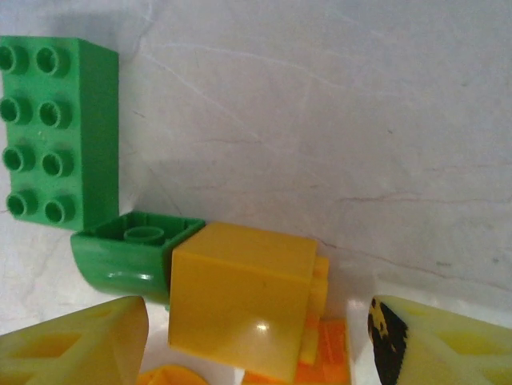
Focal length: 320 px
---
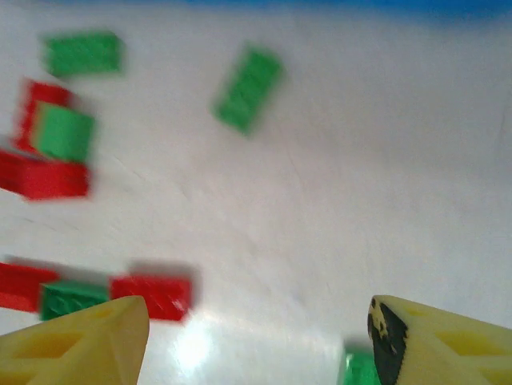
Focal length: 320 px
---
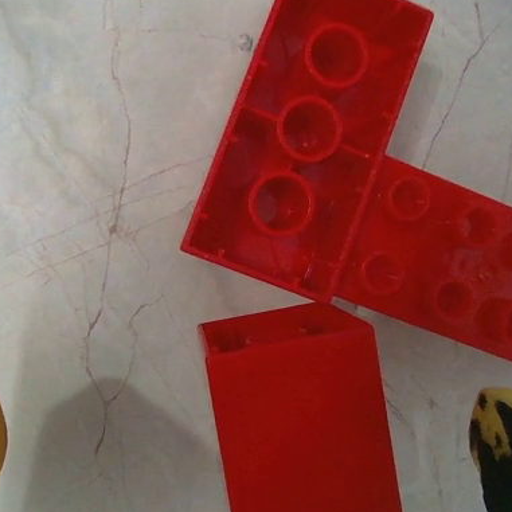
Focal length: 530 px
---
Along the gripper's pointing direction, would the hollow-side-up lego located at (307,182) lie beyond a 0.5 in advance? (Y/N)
Y
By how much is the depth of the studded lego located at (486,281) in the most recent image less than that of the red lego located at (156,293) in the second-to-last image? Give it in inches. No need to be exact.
6 in
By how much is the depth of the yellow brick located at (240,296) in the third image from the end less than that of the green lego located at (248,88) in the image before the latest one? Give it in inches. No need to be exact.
6 in
